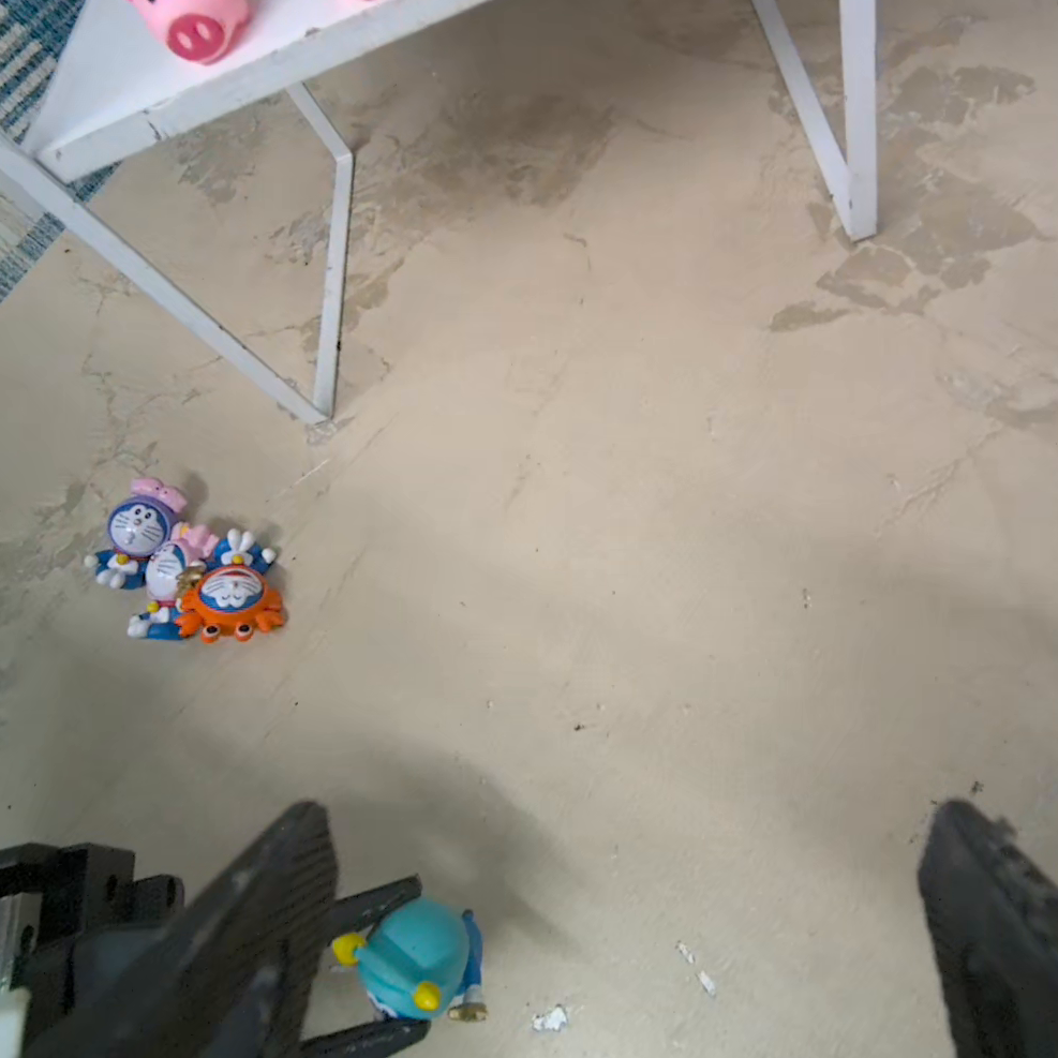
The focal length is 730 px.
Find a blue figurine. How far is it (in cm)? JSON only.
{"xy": [416, 960], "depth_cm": 19.3}
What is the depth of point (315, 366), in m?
0.397
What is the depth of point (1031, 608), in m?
0.244
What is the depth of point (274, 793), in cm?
29.4
